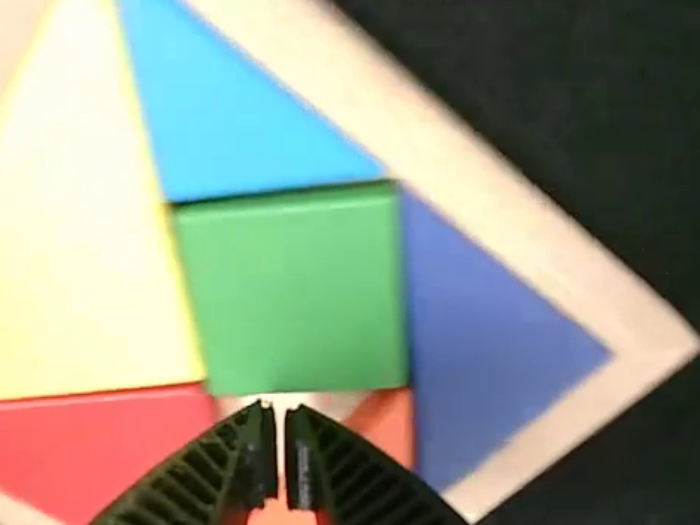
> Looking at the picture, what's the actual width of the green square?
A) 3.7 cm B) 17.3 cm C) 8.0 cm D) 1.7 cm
A
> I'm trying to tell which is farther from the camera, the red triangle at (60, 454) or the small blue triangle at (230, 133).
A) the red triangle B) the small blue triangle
A
